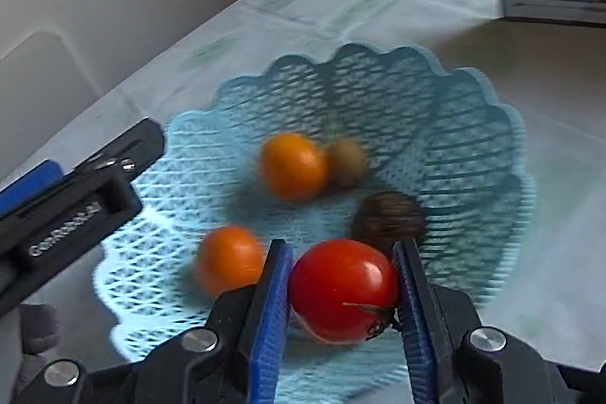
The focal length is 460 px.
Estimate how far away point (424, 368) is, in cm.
7.4
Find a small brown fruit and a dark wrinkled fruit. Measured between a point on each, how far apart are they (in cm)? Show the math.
Small brown fruit: at (348, 162), depth ≈ 25.9 cm
Dark wrinkled fruit: at (389, 218), depth ≈ 21.6 cm
Difference across the image ≈ 3.1 cm
Depth difference = 25.9 - 21.6 = 4.3 cm
Distance = √(difference across the image² + depth difference²) = √(3.1² + 4.3²) = 5.3 cm
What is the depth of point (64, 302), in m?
0.263
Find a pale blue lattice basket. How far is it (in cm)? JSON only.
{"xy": [423, 105], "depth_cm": 25.8}
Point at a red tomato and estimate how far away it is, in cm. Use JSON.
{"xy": [344, 290], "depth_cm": 10.6}
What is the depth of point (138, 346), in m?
0.173
